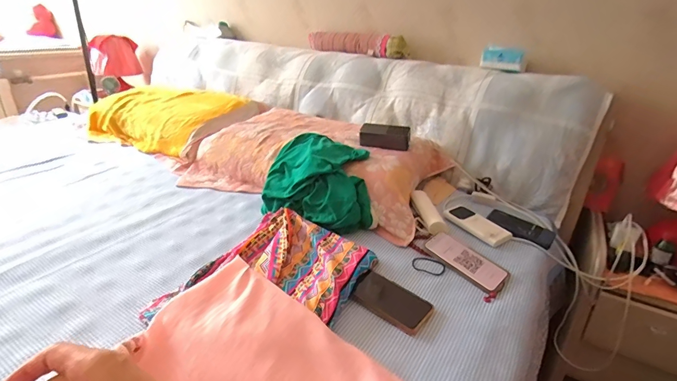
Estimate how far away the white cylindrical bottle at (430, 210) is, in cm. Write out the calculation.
Edge pixels: (413, 190), (439, 232)
Real size ≈ 11.8 cm
Apparent size = √((439 - 413)² + (232 - 190)²) = 49 px
Focal length ≈ 370 px
Distance from the camera = focal length × real size / apparent size = 370 × 11.8 / 49 = 89.1 cm
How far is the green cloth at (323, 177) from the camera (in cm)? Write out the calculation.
Edge pixels: (261, 195), (369, 195)
Real size ≈ 26.0 cm
Apparent size = 369 - 261 = 108 px
Distance from the camera = focal length × real size / apparent size = 370 × 26.0 / 108 = 89.1 cm
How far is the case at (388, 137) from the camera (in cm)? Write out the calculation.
Edge pixels: (359, 134), (410, 139)
Real size ≈ 13.6 cm
Apparent size = √((410 - 359)² + (139 - 134)²) = 51 px
Distance from the camera = focal length × real size / apparent size = 370 × 13.6 / 51 = 98.7 cm
